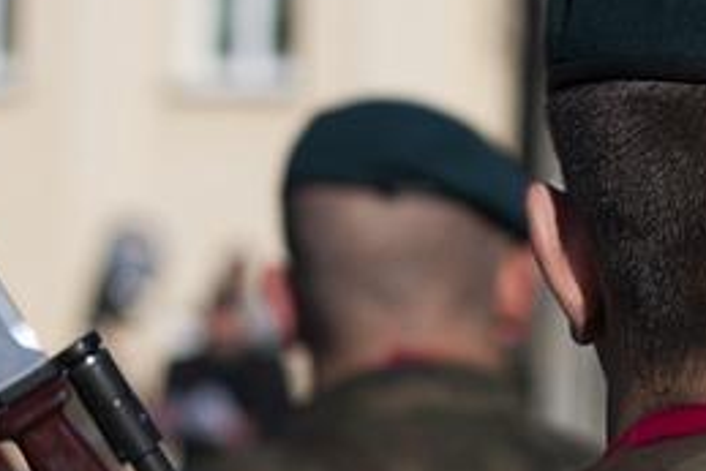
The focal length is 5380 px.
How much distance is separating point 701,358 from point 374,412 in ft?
9.78

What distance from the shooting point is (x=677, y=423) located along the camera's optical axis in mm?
3348

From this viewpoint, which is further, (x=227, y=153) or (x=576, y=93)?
(x=227, y=153)

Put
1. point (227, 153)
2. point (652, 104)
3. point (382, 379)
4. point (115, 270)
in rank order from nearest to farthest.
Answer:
point (652, 104)
point (382, 379)
point (115, 270)
point (227, 153)

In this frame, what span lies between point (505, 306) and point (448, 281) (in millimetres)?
144

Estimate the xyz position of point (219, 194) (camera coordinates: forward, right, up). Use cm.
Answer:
(4204, -104, 32)

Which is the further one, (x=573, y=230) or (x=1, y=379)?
(x=1, y=379)

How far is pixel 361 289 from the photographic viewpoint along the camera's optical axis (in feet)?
21.5

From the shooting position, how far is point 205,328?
25108mm

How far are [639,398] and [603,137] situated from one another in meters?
0.17

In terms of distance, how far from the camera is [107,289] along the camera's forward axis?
17454mm

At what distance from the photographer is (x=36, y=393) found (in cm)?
437

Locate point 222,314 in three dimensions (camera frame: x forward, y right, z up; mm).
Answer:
(23545, -571, -345)

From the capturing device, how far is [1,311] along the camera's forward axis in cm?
425

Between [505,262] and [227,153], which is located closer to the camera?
[505,262]

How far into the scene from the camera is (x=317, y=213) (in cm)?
654

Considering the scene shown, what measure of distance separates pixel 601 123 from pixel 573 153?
4cm

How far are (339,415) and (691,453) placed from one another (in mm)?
3007

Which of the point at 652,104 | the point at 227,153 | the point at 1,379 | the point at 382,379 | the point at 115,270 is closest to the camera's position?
the point at 652,104

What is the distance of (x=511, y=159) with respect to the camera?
686 centimetres

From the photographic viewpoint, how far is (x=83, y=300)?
4190cm

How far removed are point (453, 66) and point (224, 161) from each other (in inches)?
87.5

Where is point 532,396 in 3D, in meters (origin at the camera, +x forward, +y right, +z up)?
(18.96, 0.63, -0.57)
